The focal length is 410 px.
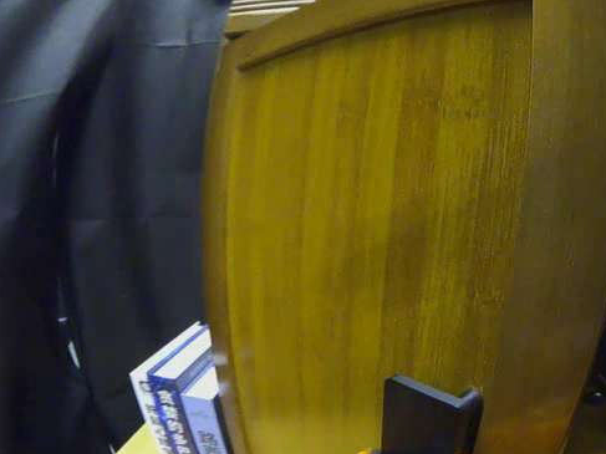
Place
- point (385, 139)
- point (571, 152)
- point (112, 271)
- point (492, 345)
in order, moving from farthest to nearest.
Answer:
point (112, 271)
point (385, 139)
point (492, 345)
point (571, 152)

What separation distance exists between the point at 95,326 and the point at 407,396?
0.73 metres

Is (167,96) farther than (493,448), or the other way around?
(167,96)

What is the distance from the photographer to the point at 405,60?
0.14 metres

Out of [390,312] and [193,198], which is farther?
[193,198]

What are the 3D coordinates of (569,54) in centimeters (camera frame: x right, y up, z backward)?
(6.8, 5.9, -8.3)

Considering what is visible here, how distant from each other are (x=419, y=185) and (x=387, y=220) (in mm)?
20

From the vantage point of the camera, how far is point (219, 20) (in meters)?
0.69

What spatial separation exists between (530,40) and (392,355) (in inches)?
5.45

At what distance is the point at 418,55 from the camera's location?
0.13m

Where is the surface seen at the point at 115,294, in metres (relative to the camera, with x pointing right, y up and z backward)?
(-0.370, -0.129, -0.700)

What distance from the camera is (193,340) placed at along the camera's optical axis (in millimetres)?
469

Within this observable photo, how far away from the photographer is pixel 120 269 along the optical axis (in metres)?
0.70

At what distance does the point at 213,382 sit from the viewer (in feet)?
1.25

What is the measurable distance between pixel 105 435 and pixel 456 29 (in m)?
0.95

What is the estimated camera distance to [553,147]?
90mm

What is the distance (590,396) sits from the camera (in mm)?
492

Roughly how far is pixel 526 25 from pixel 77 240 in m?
0.73

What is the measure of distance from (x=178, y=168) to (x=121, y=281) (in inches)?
10.27

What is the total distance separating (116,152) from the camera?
0.67 meters

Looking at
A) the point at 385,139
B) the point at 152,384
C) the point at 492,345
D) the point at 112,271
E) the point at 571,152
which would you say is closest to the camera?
the point at 571,152

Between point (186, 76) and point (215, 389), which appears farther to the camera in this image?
point (186, 76)

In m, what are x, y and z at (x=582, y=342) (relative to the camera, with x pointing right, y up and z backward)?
(0.075, -0.035, -0.084)
